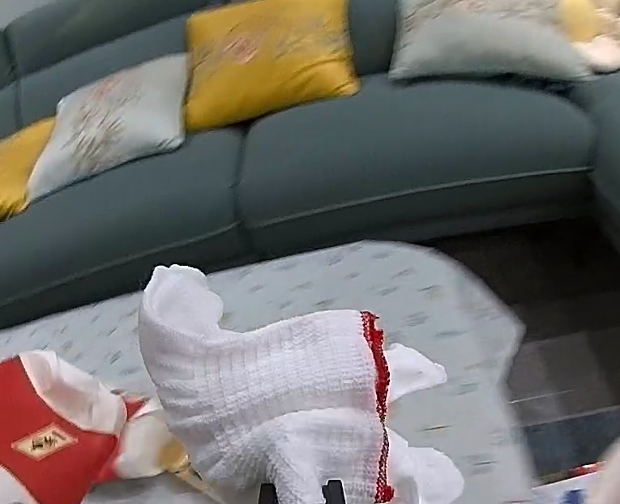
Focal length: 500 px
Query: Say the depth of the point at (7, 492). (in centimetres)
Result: 12.4 cm
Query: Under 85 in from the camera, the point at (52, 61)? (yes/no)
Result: Yes
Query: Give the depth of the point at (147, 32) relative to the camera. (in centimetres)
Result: 131.7 cm
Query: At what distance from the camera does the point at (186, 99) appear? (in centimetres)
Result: 117.1 cm
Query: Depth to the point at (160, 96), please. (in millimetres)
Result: 1128 mm
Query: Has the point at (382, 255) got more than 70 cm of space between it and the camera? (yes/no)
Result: No
